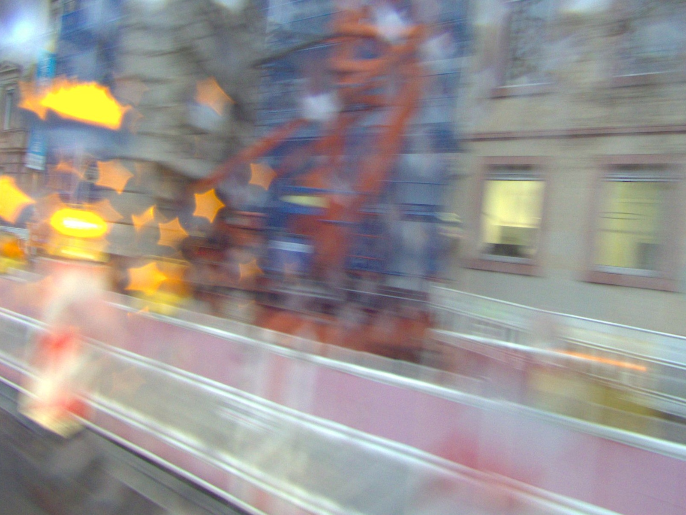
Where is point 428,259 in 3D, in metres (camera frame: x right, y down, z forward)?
(1.95, 0.03, 9.63)

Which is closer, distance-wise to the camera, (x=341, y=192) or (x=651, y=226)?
(x=341, y=192)

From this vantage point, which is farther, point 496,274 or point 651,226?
point 651,226

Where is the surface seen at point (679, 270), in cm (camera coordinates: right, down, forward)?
(585, 22, 725)

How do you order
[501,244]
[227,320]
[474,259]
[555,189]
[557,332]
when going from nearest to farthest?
[227,320] → [557,332] → [555,189] → [474,259] → [501,244]

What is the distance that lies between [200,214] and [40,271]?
319 cm

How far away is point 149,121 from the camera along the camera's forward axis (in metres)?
4.44

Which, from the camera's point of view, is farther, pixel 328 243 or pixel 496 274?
pixel 496 274

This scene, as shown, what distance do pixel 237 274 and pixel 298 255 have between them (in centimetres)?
93

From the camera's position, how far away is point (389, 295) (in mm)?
10028

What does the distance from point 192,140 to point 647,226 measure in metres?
12.7

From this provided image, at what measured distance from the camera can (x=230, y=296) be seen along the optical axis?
5236 millimetres

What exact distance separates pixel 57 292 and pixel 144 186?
6.37ft

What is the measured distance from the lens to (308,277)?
507 centimetres

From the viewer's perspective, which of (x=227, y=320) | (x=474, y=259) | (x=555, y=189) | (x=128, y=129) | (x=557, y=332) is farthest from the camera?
(x=474, y=259)

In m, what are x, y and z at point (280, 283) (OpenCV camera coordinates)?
(-0.71, 0.29, 4.81)

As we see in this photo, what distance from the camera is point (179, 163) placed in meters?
4.77

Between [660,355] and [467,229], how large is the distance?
462 centimetres

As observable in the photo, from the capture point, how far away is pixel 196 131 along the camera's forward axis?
4.84 meters

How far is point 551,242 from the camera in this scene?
830 centimetres

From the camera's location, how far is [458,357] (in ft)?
21.2

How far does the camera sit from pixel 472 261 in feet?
29.8

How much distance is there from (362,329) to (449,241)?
9.11 ft
